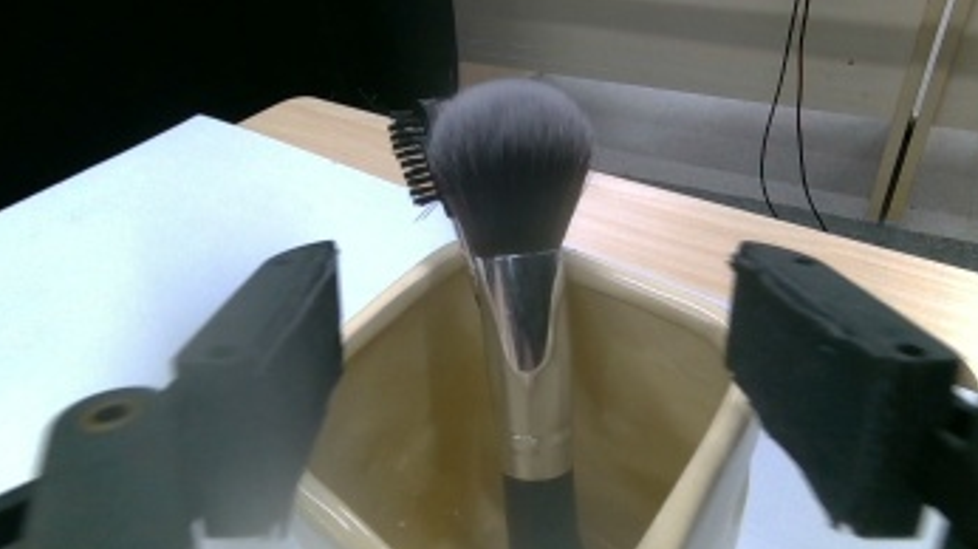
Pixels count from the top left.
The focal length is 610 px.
**Question:** Estimate how far from the lens the cream square cup is.
**Answer:** 16.7 centimeters

**Question:** Does the chrome ferrule measure wider than 3 centimeters across? Yes or no?
**Answer:** no

**Question:** The chrome ferrule, length end to end?
**Answer:** 4.8 centimeters

